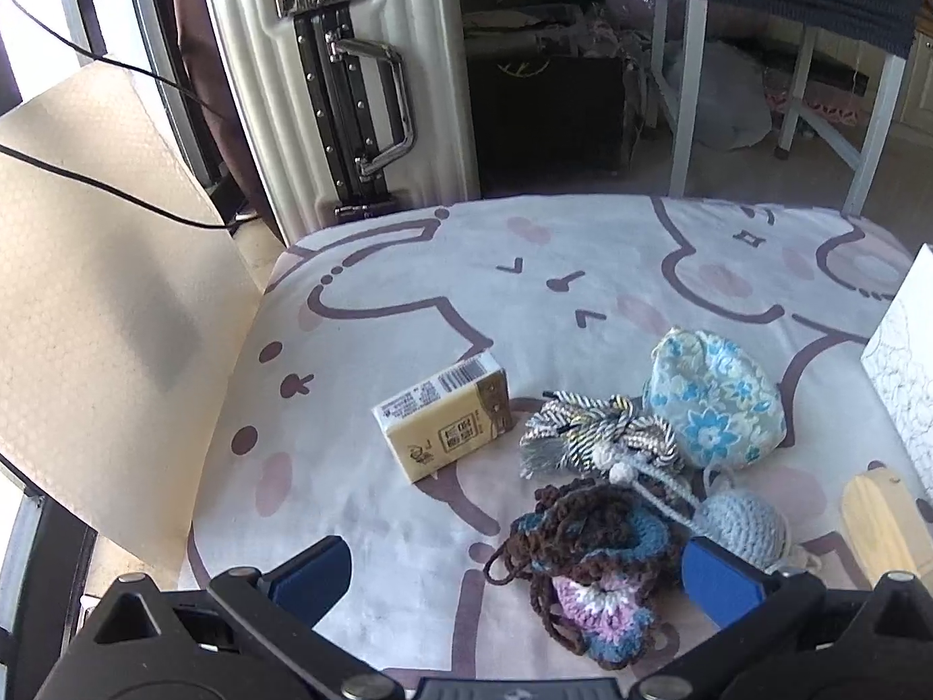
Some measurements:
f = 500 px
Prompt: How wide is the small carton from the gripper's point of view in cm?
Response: 7.4 cm, roughly.

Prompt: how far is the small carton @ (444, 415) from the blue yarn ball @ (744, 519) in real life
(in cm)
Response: Close to 16.3 cm.

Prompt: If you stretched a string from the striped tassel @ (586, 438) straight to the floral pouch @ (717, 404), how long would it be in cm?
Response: About 8.7 cm, straight-line.

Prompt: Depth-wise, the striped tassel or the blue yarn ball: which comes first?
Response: The blue yarn ball, it seems.

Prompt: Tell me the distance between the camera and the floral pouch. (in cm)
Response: It's 28.6 cm away.

